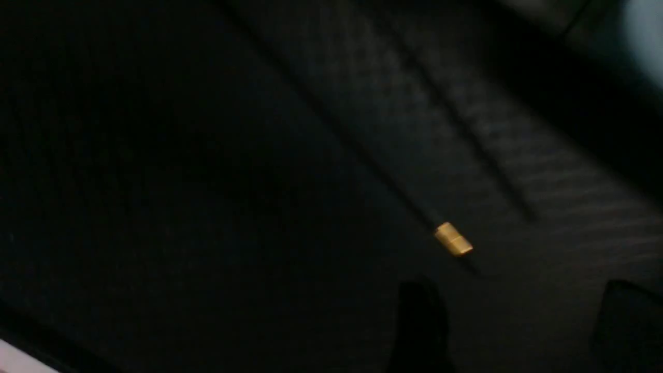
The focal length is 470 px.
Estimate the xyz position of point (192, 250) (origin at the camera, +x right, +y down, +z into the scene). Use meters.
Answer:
(-0.081, 0.031, 0.257)

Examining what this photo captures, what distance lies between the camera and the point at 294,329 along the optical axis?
10.49 inches

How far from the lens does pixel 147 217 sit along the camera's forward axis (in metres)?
0.254

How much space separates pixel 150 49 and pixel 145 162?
5.9cm

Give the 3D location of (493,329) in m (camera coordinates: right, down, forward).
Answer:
(0.089, 0.078, 0.273)

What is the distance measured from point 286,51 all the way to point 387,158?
7.9 centimetres

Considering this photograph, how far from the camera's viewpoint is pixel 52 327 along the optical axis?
0.843ft

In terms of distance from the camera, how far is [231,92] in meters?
0.251

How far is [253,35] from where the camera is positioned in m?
0.250

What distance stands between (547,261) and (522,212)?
33mm

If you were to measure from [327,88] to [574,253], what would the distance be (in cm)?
17.1

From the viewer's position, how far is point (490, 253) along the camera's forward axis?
10.61 inches

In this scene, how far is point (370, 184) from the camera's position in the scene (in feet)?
0.856

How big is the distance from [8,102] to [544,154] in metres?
0.289

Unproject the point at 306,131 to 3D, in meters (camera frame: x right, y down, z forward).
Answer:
(-0.019, -0.035, 0.256)

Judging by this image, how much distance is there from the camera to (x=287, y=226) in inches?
10.22

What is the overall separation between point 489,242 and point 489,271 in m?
0.017

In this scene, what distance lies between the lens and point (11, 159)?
0.803 feet
